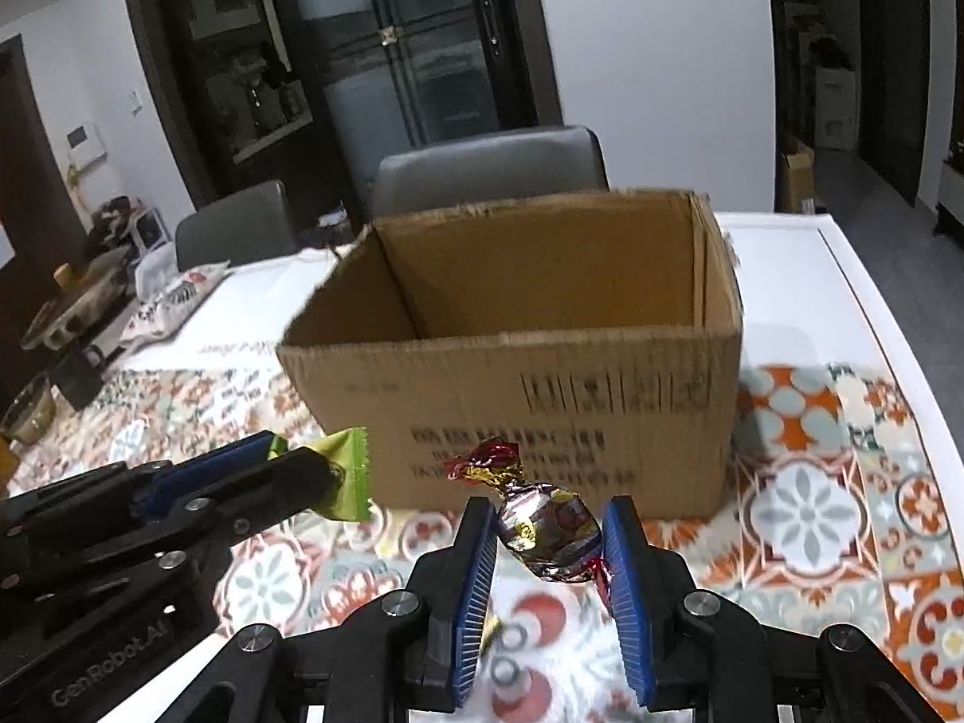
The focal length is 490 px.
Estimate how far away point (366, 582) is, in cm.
29.1
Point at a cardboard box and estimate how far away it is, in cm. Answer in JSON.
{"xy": [636, 388], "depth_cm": 20.9}
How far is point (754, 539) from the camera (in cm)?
27.0
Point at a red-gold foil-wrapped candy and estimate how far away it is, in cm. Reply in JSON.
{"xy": [548, 528], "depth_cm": 10.7}
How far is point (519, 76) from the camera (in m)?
1.237
